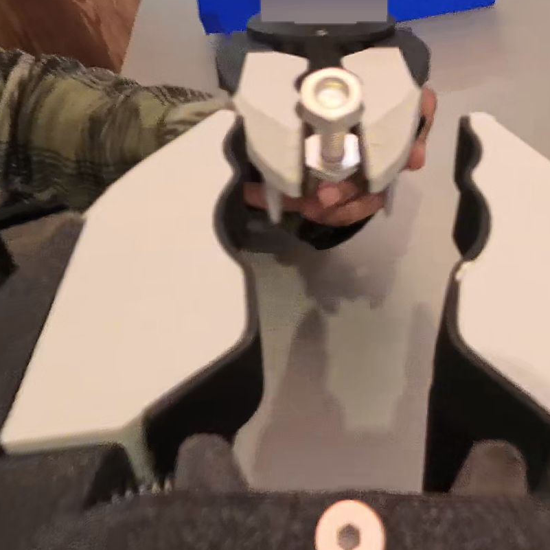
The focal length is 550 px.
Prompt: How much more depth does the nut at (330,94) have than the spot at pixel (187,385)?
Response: Around 0.076 m, I think.

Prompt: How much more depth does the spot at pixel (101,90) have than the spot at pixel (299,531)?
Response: Around 0.349 m, I think.

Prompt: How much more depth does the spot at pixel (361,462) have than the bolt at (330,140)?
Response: Around 0.158 m, I think.

